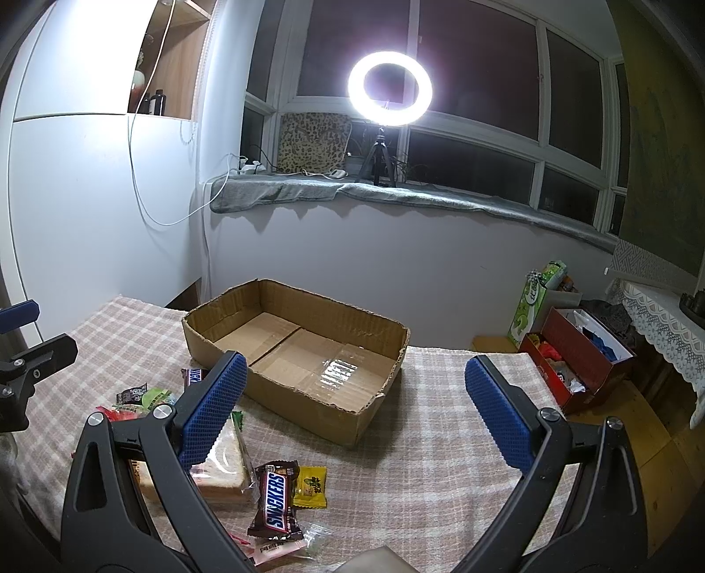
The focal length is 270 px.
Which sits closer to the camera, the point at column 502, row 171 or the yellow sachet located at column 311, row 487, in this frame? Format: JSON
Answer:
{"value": "yellow sachet located at column 311, row 487"}
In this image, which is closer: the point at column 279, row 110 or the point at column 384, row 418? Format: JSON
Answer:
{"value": "point at column 384, row 418"}
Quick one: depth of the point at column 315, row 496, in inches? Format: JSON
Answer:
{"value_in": 6.9}
